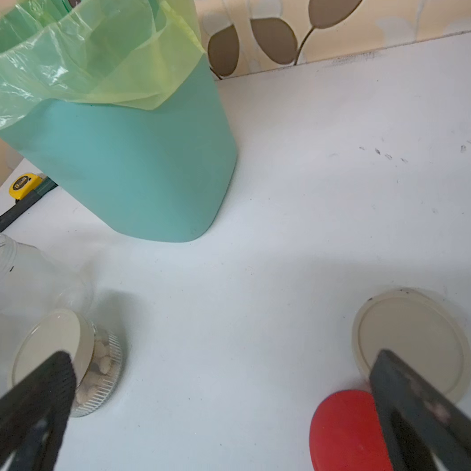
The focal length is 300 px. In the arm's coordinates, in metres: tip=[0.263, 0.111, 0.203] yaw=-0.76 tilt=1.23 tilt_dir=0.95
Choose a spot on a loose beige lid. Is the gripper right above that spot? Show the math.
Loose beige lid: at (413, 343)
Spot straight below the gripper: (307, 437)
Offset right in the image ~ 0.089 m
Offset up in the image ~ 0.054 m
Image right, in the arm's axes = (cos(yaw), sin(yaw)) = (cos(-0.76), sin(-0.76)) = (0.725, -0.689)
Image up, in the arm's axes = (-sin(yaw), cos(yaw)) = (0.689, 0.725)
Move = offset right * image right + offset up * image up = 0.089 * (0.725, -0.689) + 0.054 * (0.689, 0.725) = (0.102, -0.022) m
Target = tip + move = (0.263, 0.111) + (0.102, -0.022) = (0.365, 0.089) m
Distance to move = sqrt(0.102**2 + (-0.022)**2) = 0.104 m
Lined up (within 0.02 m)? 0.104 >= 0.02, so no
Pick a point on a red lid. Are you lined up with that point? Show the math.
Red lid: at (344, 431)
Spot straight below the gripper: (307, 437)
Offset right in the image ~ 0.026 m
Offset up in the image ~ 0.002 m
Image right, in the arm's axes = (cos(yaw), sin(yaw)) = (cos(-0.76), sin(-0.76)) = (0.725, -0.689)
Image up, in the arm's axes = (-sin(yaw), cos(yaw)) = (0.689, 0.725)
Move = offset right * image right + offset up * image up = 0.026 * (0.725, -0.689) + 0.002 * (0.689, 0.725) = (0.020, -0.016) m
Target = tip + move = (0.263, 0.111) + (0.020, -0.016) = (0.283, 0.095) m
Distance to move = sqrt(0.020**2 + (-0.016)**2) = 0.026 m
Lined up (within 0.02 m)? 0.026 >= 0.02, so no
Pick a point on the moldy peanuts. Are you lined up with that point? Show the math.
Moldy peanuts: at (100, 364)
Spot straight below the gripper: (307, 437)
Offset right in the image ~ -0.191 m
Offset up in the image ~ 0.059 m
Image right, in the arm's axes = (cos(yaw), sin(yaw)) = (cos(-0.76), sin(-0.76)) = (0.725, -0.689)
Image up, in the arm's axes = (-sin(yaw), cos(yaw)) = (0.689, 0.725)
Move = offset right * image right + offset up * image up = -0.191 * (0.725, -0.689) + 0.059 * (0.689, 0.725) = (-0.098, 0.174) m
Target = tip + move = (0.263, 0.111) + (-0.098, 0.174) = (0.165, 0.285) m
Distance to move = sqrt((-0.098)**2 + 0.174**2) = 0.200 m
Lined up (within 0.02 m)? 0.200 >= 0.02, so no
